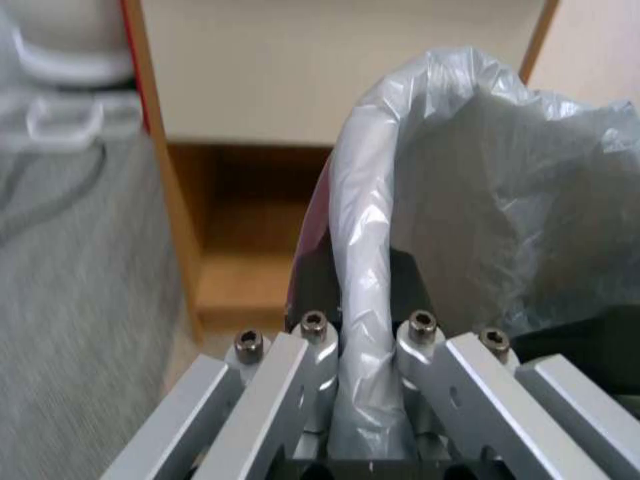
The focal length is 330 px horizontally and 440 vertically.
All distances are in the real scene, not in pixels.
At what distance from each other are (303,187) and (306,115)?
0.332 metres

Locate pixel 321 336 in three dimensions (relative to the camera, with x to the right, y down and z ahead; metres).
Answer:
(0.000, 0.020, 0.090)

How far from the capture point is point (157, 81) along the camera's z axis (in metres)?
0.304

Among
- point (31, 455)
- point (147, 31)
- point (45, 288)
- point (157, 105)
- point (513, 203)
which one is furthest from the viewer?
point (45, 288)

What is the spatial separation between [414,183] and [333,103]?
0.664ft

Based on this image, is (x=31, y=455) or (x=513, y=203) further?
(x=31, y=455)

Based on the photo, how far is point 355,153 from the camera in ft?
0.341

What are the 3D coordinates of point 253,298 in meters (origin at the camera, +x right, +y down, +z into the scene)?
(-0.101, 0.067, 0.498)

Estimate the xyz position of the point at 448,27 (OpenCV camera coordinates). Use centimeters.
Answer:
(12.1, -15.0, 30.4)

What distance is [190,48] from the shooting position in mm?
291

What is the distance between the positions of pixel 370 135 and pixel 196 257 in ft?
1.409

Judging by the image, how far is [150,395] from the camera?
1.527 ft

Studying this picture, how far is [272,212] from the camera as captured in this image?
61.4 centimetres

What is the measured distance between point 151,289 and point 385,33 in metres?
0.493

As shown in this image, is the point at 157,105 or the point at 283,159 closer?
the point at 157,105

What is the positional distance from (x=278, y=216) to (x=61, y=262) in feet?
1.297

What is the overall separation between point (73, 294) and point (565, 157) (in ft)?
2.199

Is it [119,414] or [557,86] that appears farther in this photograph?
[557,86]

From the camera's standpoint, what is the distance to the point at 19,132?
2.528 ft

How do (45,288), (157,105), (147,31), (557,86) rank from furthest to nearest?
(557,86) > (45,288) > (157,105) > (147,31)

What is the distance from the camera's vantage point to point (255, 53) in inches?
11.85

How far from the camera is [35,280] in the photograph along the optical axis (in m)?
0.554

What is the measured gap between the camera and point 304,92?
32.7 cm
